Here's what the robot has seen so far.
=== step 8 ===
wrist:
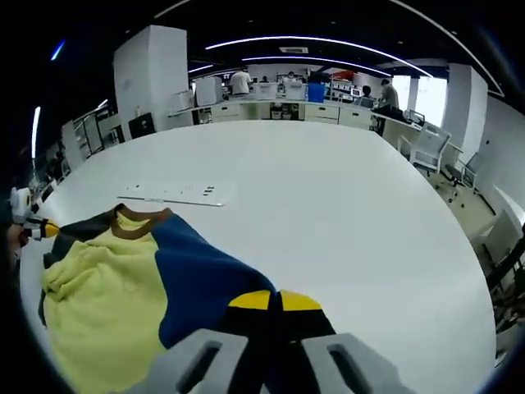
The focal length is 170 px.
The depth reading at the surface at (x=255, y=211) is 0.231 meters.
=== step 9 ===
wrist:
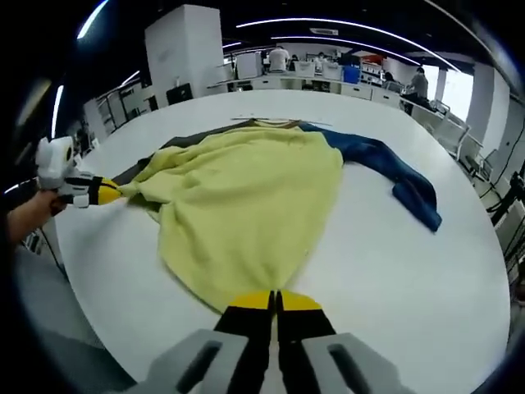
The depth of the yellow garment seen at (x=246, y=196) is 0.191 meters.
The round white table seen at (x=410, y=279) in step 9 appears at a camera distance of 0.123 meters.
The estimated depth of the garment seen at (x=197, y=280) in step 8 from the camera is 0.126 meters.
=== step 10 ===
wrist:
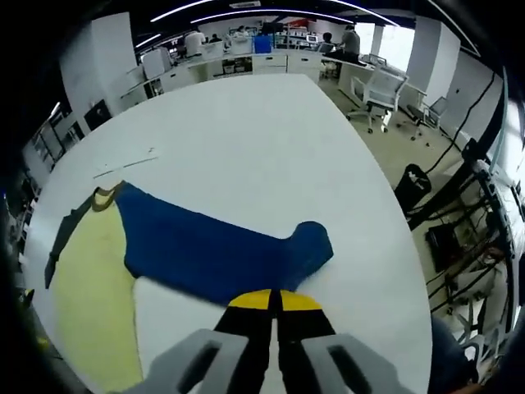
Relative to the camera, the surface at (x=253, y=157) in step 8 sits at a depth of 0.374 meters.
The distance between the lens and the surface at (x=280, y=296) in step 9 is 0.100 meters.
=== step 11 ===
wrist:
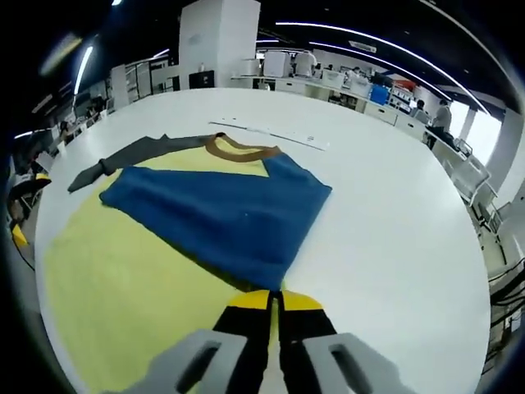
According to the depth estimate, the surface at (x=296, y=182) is 0.217 meters from the camera.
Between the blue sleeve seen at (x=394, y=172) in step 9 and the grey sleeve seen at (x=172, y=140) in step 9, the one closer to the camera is the blue sleeve.
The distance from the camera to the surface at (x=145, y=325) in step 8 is 0.095 meters.
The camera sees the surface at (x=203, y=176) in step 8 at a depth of 0.313 meters.
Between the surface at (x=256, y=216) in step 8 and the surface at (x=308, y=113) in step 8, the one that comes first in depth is the surface at (x=256, y=216) in step 8.
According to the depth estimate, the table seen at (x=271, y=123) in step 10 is 0.348 meters from the camera.
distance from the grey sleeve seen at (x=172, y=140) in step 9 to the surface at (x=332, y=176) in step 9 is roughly 0.389 meters
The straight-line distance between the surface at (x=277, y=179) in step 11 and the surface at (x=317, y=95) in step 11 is 2.805 meters.
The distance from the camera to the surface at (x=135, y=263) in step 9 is 0.153 meters.
